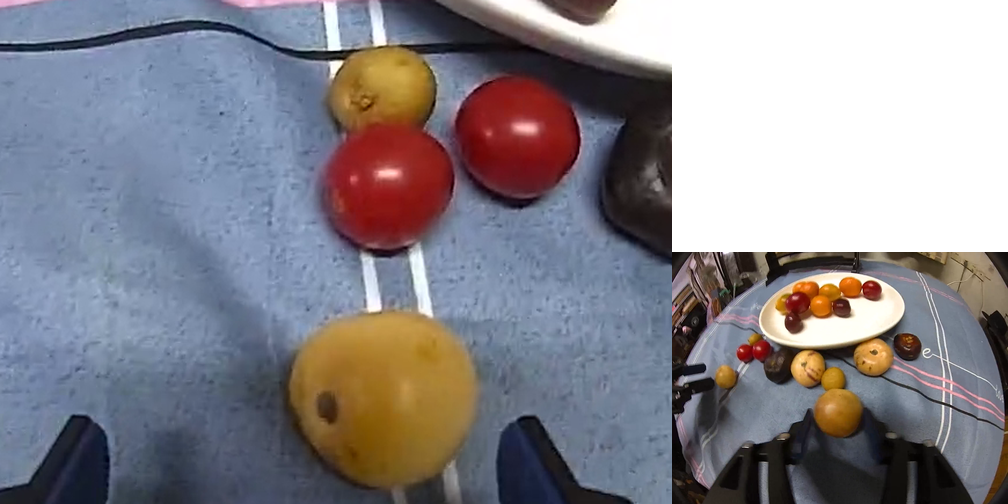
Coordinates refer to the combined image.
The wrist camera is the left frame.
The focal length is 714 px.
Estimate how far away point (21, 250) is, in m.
0.169
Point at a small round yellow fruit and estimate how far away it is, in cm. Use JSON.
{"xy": [383, 398], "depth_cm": 13.1}
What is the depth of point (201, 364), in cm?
16.0
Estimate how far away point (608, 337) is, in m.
0.171
